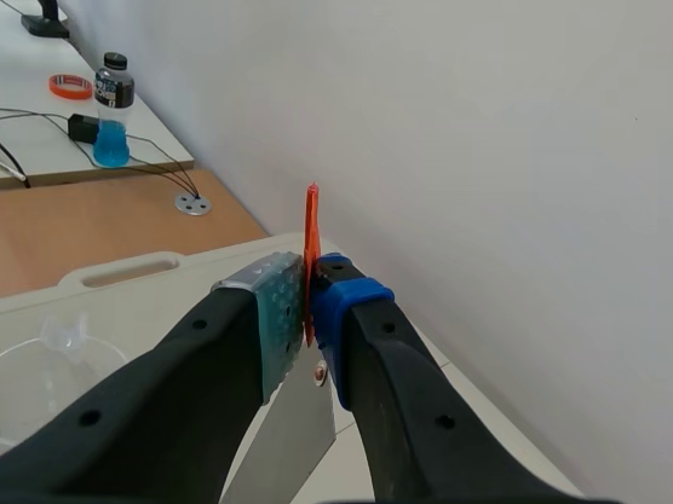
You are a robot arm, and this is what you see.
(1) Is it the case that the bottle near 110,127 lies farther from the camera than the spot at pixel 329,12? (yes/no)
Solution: Yes
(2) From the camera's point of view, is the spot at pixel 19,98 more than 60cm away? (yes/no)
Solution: Yes
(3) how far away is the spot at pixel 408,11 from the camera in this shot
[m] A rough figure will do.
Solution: Approx. 0.65m
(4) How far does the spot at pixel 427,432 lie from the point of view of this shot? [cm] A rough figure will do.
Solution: Approx. 6cm
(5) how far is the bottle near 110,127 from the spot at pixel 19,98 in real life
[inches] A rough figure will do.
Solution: Approx. 11in
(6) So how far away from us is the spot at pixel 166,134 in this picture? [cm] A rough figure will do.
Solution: Approx. 116cm
